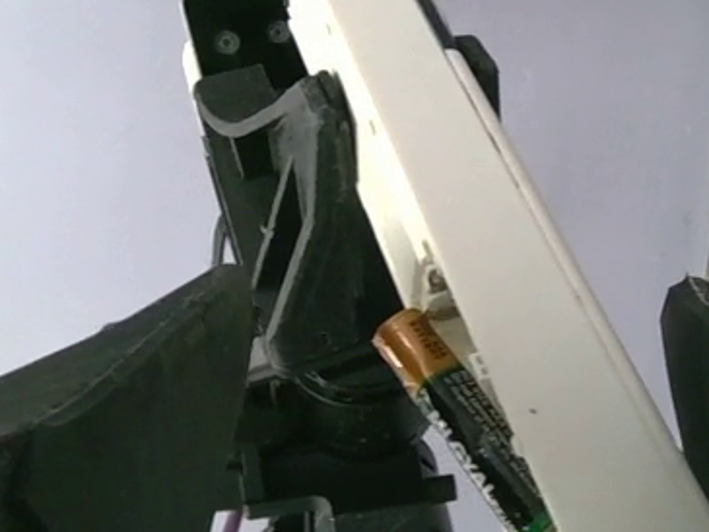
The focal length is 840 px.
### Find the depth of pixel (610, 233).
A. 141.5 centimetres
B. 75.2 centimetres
B

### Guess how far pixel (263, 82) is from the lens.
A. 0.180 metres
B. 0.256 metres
B

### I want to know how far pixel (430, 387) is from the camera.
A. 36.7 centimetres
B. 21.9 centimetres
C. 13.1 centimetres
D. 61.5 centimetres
C

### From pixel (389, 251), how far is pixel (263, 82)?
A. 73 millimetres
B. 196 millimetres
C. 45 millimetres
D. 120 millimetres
D

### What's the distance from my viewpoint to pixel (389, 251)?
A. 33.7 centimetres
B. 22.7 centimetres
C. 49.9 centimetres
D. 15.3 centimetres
D

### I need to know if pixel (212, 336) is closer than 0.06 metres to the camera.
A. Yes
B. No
B

